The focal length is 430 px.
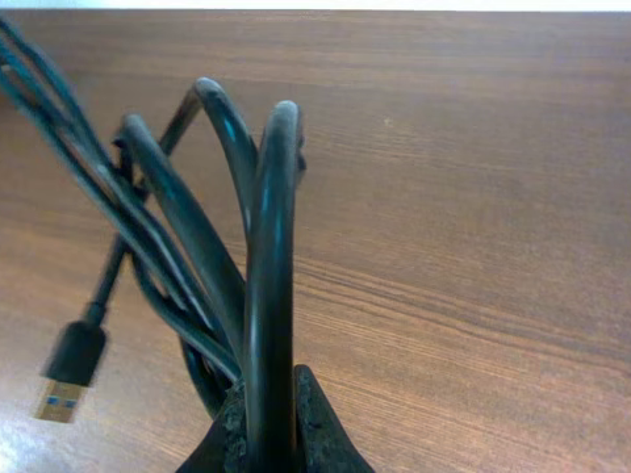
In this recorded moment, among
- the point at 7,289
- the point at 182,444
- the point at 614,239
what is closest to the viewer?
the point at 182,444

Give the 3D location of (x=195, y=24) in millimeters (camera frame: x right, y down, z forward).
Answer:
(-189, -333, 653)

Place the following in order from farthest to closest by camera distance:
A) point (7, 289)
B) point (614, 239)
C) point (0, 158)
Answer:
point (0, 158) → point (7, 289) → point (614, 239)

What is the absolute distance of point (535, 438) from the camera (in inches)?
13.21

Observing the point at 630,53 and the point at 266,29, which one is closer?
the point at 630,53

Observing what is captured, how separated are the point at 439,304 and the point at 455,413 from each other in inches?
3.61

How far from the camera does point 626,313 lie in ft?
1.202

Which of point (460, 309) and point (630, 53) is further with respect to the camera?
point (630, 53)

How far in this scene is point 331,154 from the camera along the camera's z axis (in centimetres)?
49.2

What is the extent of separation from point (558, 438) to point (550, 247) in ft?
0.526

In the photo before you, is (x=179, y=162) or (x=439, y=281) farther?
(x=179, y=162)

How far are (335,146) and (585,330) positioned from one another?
0.981 ft

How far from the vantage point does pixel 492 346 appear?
1.216 feet

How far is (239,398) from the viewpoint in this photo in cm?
7.3

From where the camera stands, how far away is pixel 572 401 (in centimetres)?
34.3

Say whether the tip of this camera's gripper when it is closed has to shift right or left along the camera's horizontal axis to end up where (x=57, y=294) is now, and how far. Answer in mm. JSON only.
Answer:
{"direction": "left", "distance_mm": 288}

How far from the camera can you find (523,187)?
43.4 centimetres

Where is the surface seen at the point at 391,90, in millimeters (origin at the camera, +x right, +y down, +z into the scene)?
(90, -177, 522)

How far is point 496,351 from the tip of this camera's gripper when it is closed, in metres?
0.321

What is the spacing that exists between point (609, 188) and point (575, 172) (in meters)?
0.032

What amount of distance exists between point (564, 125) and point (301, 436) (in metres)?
0.495

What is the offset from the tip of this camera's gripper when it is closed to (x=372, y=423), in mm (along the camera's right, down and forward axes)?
(54, 120, 262)

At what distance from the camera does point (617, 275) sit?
0.382 meters

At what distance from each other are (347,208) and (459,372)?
0.190 m

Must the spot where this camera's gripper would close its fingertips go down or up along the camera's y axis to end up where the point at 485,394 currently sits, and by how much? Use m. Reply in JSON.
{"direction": "down", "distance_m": 0.094}

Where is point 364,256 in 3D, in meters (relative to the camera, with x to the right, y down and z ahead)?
(0.048, 0.020, 0.427)

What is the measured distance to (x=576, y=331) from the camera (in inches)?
14.39
